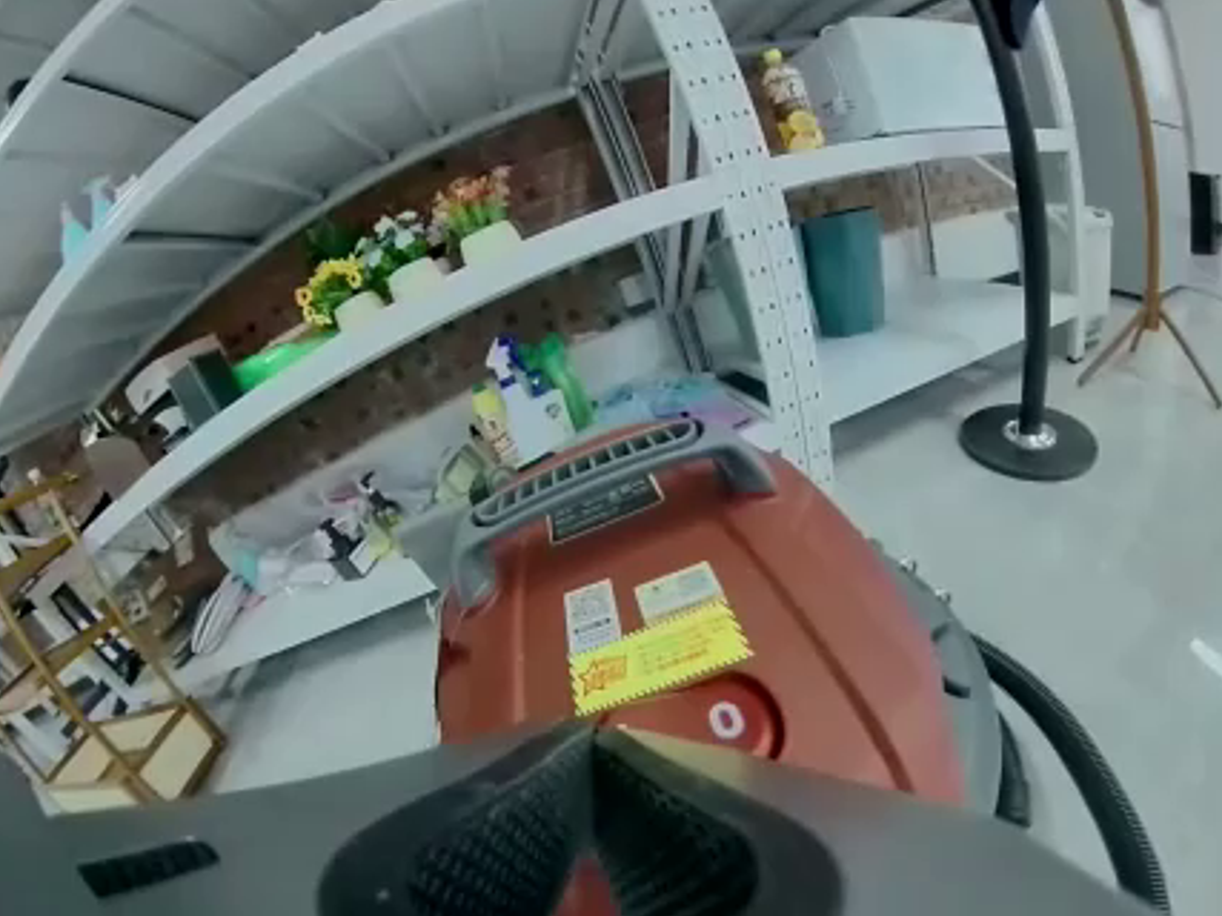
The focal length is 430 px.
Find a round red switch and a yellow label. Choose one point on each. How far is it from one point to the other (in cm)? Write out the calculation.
Round red switch: at (731, 722), depth: about 11.6 cm
Yellow label: at (662, 659), depth: about 14.1 cm
Difference across the image: about 2.1 cm
Depth difference = 14.1 - 11.6 = 2.5 cm
Distance = sqrt(difference across the image^2 + depth difference^2) = sqrt(2.1^2 + 2.5^2) = 3.3 cm
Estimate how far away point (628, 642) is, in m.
0.152
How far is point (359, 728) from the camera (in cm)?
77.3
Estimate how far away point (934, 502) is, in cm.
66.7
